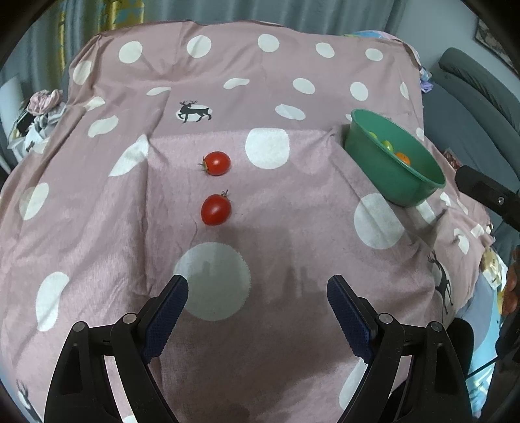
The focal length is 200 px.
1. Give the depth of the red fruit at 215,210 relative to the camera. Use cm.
18.2 cm
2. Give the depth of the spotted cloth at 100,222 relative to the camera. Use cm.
15.8 cm
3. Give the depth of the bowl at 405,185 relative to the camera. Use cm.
21.9 cm
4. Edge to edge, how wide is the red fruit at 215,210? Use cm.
2.9 cm
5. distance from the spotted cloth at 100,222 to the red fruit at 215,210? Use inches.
4.9 in
